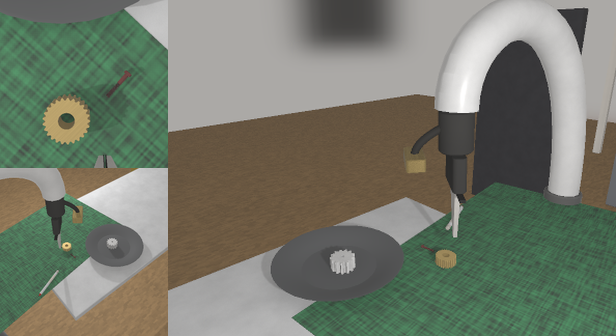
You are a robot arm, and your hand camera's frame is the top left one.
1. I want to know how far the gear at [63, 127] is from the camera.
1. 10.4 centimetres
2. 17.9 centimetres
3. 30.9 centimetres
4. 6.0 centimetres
2.
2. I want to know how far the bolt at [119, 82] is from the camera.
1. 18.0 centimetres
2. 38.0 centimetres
1.
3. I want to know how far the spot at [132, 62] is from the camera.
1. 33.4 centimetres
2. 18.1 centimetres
2.
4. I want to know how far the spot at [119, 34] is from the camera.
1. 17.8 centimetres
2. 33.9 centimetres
1.
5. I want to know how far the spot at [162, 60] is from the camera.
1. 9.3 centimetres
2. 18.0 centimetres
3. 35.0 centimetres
2.
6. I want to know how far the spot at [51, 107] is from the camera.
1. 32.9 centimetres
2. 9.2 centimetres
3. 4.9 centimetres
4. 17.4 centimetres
4.
